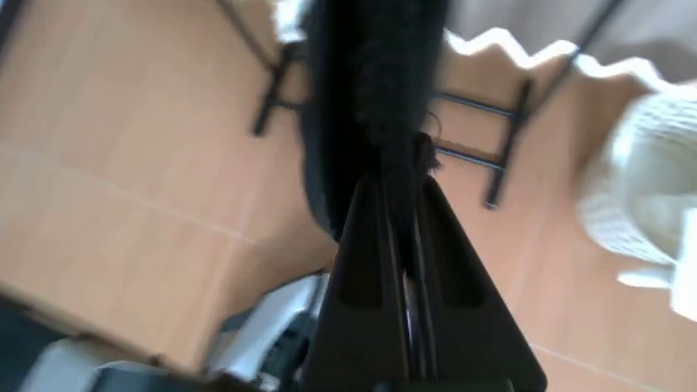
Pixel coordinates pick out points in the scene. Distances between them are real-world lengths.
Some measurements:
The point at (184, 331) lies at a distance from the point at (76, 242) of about 1.6ft.
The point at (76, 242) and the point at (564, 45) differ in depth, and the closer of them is the point at (564, 45).
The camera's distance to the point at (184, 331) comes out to 4.1ft.
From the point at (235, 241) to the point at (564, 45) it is 3.7ft.
